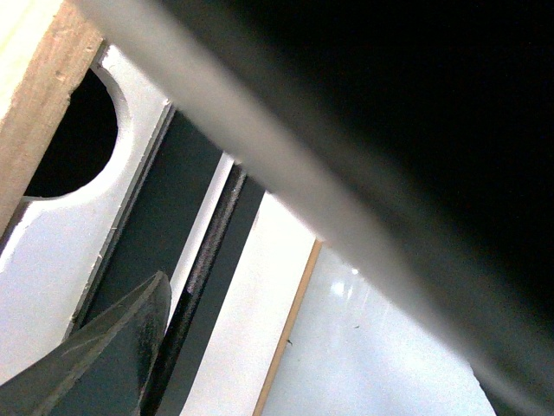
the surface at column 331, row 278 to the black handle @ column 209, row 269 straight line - 172 millimeters
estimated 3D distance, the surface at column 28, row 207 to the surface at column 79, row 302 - 31 millimeters
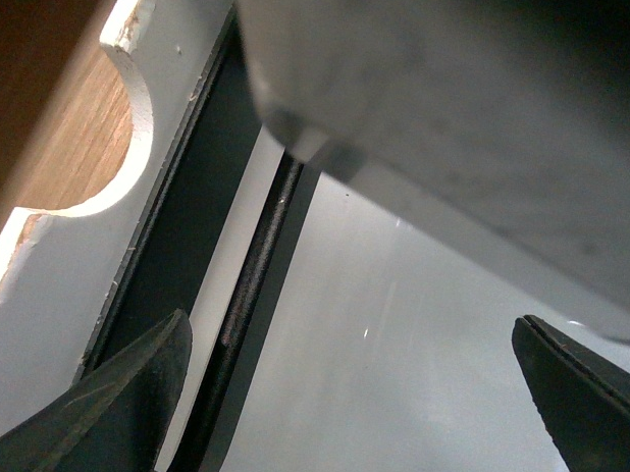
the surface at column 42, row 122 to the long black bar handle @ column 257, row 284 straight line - 168 millimeters
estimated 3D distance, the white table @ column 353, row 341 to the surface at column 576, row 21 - 204 millimeters
